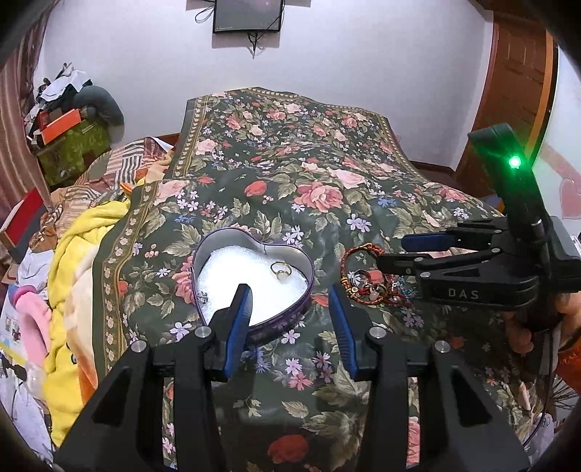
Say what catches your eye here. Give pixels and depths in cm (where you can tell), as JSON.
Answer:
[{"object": "yellow blanket", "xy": [76, 276]}, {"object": "purple heart-shaped tin", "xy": [306, 291], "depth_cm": 16.3}, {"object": "red-gold braided bracelet", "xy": [367, 247]}, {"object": "wooden door", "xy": [516, 91]}, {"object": "gold ring", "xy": [281, 269]}, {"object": "grey cushion", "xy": [102, 109]}]

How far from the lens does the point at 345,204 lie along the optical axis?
25.9 centimetres

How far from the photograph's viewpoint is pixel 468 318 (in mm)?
176

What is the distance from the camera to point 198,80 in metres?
1.09

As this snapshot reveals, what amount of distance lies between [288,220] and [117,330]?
226 millimetres

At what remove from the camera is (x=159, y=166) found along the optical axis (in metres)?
0.48

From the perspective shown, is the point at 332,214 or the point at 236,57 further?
the point at 236,57

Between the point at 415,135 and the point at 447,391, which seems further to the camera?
the point at 415,135

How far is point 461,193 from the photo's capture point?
320mm

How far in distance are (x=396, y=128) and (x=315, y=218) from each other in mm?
1799

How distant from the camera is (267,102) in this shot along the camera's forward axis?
672 millimetres

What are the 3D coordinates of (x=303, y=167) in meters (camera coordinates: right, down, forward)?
(0.018, -0.097, 0.314)

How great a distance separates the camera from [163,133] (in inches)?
50.76

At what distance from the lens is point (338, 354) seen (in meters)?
0.16

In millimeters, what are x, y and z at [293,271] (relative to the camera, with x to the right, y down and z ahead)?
(2, 31, 189)

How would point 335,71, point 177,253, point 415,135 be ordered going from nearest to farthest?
1. point 177,253
2. point 335,71
3. point 415,135

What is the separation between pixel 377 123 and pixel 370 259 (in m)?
0.74

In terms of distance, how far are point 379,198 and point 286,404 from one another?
0.862ft
